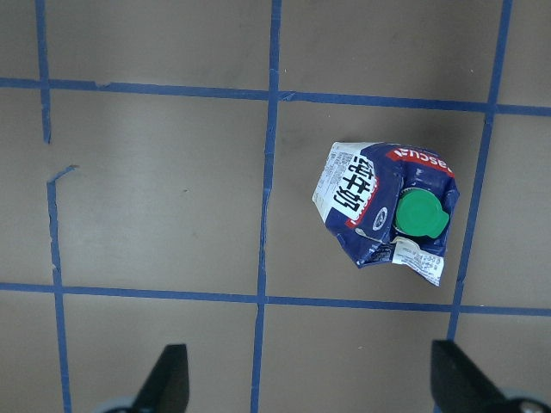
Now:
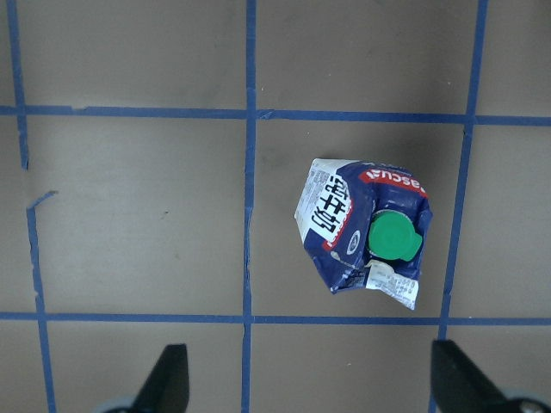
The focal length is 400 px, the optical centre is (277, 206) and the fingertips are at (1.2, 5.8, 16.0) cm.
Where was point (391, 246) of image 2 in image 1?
[418, 222]
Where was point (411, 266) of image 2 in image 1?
[438, 243]
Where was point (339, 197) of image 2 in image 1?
[363, 177]
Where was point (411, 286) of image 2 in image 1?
[436, 262]
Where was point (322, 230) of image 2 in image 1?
[345, 208]
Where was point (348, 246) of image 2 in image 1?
[374, 222]
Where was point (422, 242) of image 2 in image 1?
[449, 220]
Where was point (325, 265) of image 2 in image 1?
[350, 241]
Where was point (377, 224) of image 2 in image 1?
[404, 202]
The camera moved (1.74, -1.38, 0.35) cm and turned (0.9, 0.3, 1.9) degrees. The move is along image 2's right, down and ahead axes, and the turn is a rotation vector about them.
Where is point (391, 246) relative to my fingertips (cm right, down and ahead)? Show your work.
Match in image 1: (418, 222)
Lens distortion: small
Corrected for the turn = (418, 222) rotated by (-0.9, -0.3, -1.9) degrees = (416, 224)
Shift in x = 416 - 391 = 25 px
Pixels from centre = 416 - 277 = 139 px
Depth = (focal length * move right - pixels from centre * move ahead) / shift = (400 * 1.74 - 139 * 0.35) / 25 = (696 - 48.65) / 25 = 647.35 / 25 = 25.9 cm
Right of the camera = (x - centre x) * depth / focal length = (391 - 277) * 25.9 / 400 = 7.4 cm
Down from the camera = (y - centre y) * depth / focal length = (246 - 206) * 25.9 / 400 = 2.6 cm
Offset = (right, down, depth) - fingertips = (7.4, 2.6, 25.9) - (1.2, 5.8, 16.0) = (6.2, -3.2, 9.9) cm
Between the fingers? no
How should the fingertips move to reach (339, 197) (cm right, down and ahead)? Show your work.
Match in image 1: (363, 177)
Lens distortion: small
Corrected for the turn = (363, 177) rotated by (-0.9, -0.3, -1.9) degrees = (360, 181)
Shift in x = 360 - 339 = 21 px
Pixels from centre = 360 - 277 = 83 px
Depth = (focal length * move right - pixels from centre * move ahead) / shift = (400 * 1.74 - 83 * 0.35) / 21 = (696 - 29.05) / 21 = 666.95 / 21 = 31.8 cm
Right of the camera = (x - centre x) * depth / focal length = (339 - 277) * 31.8 / 400 = 4.9 cm
Down from the camera = (y - centre y) * depth / focal length = (197 - 206) * 31.8 / 400 = -0.7 cm
Offset = (right, down, depth) - fingertips = (4.9, -0.7, 31.8) - (1.2, 5.8, 16.0) = (3.7, -6.5, 15.8) cm
Between the fingers? no
